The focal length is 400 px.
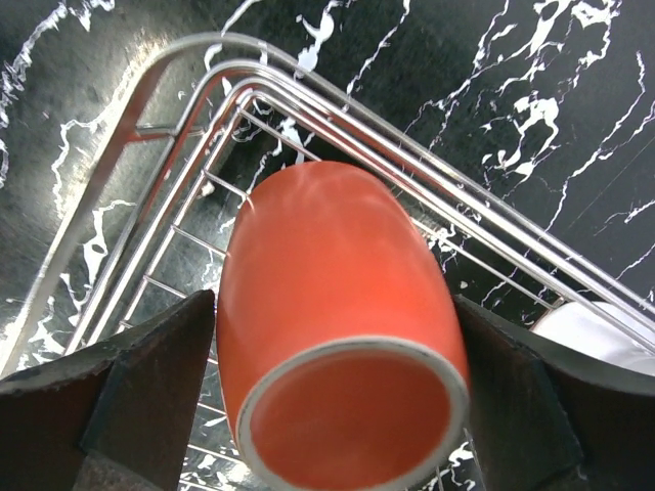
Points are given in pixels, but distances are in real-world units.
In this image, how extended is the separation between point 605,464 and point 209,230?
0.608 feet

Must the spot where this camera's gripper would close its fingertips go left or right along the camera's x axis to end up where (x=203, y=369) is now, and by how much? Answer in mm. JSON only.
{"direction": "left", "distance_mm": 42}

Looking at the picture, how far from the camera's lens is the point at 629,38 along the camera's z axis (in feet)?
0.637

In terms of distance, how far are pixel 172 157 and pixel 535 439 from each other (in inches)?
7.14

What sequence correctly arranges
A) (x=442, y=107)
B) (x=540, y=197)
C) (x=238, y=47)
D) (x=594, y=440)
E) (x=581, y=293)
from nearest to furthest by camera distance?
(x=594, y=440), (x=238, y=47), (x=442, y=107), (x=540, y=197), (x=581, y=293)

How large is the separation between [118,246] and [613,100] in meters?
0.267

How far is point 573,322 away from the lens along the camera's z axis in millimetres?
199

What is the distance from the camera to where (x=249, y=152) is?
19.5cm

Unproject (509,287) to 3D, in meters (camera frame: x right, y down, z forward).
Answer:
(0.109, 0.023, 0.245)

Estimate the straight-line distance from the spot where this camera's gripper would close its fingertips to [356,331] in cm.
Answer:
6.4

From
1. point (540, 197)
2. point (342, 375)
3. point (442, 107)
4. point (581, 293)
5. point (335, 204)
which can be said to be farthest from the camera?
point (581, 293)

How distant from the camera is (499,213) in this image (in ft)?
0.734

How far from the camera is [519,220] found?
0.744 feet

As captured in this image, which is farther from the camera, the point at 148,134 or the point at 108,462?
the point at 148,134

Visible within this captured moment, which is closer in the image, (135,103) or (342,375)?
(342,375)

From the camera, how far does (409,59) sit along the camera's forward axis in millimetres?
186

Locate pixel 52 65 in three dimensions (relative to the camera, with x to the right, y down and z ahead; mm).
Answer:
(-120, -79, 170)

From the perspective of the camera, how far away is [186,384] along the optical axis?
12.0cm

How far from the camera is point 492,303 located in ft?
0.815

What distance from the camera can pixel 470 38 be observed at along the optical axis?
185 mm

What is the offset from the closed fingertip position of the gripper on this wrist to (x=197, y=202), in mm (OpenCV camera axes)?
(-66, -43, 52)

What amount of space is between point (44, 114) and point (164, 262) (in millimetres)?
86

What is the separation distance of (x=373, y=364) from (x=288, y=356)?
19 mm

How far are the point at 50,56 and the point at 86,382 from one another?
0.161 meters

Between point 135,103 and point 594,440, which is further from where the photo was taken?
point 135,103

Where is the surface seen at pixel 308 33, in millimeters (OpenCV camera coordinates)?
(-10, -96, 177)

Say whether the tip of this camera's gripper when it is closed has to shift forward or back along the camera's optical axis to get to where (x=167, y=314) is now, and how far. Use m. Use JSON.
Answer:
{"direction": "back", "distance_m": 0.031}
